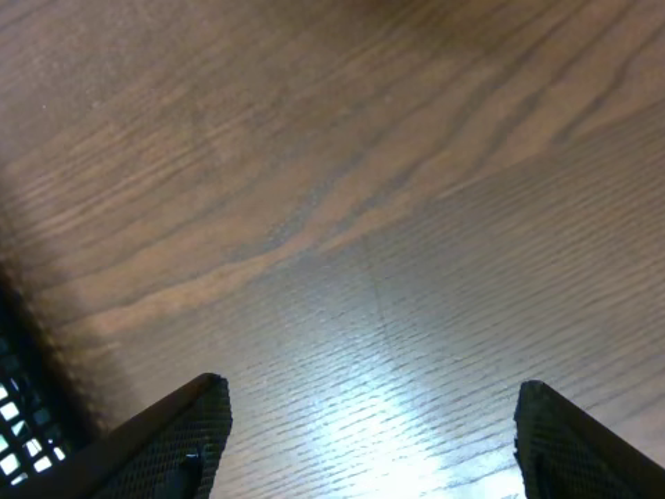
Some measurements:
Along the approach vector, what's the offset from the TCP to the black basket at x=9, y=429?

Approximately 4.2 inches.

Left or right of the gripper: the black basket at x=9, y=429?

Left.

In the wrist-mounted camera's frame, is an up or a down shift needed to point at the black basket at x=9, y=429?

Down.

